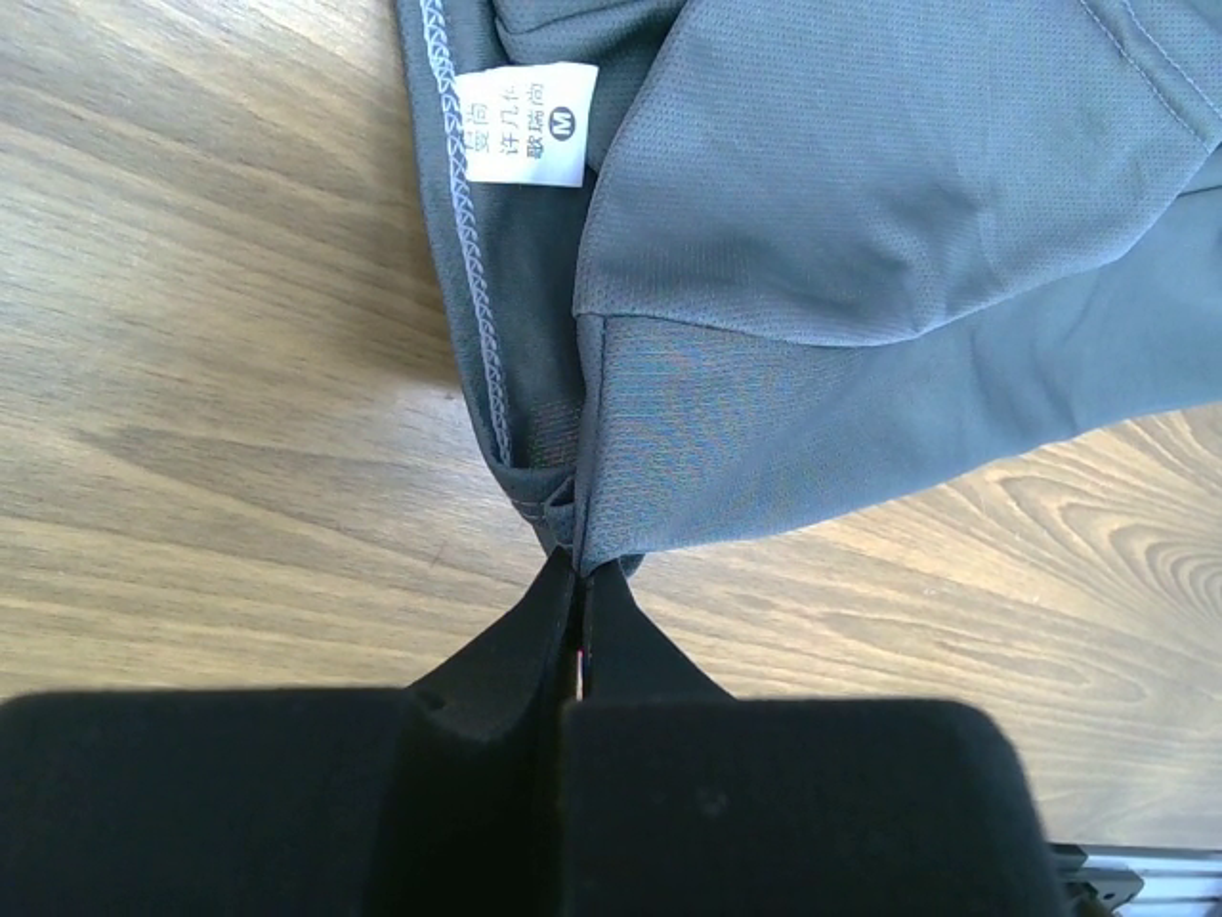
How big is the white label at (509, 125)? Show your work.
True span ~ 2.7 cm
Edge pixels: (464, 125), (587, 125)
Apparent span = 587 - 464 = 123 px
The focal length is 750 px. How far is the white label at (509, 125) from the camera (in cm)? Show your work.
Distance from the camera = focal length * true span / apparent span = 750 * 2.7 / 123 = 16.5 cm
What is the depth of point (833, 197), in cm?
19.3
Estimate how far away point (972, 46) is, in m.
0.190
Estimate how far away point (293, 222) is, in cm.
15.8
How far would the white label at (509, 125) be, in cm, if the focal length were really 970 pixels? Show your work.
Distance from the camera = focal length * true span / apparent span = 970 * 2.7 / 123 = 21.3 cm
